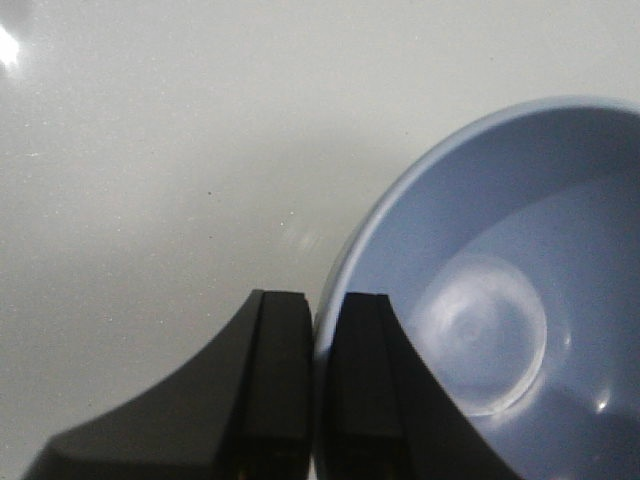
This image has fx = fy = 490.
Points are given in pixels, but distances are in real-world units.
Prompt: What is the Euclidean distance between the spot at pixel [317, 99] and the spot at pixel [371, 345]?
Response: About 0.142 m, straight-line.

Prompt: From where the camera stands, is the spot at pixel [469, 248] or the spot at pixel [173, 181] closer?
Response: The spot at pixel [469, 248], by the look of it.

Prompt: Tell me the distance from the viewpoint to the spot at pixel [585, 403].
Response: Roughly 0.166 m.

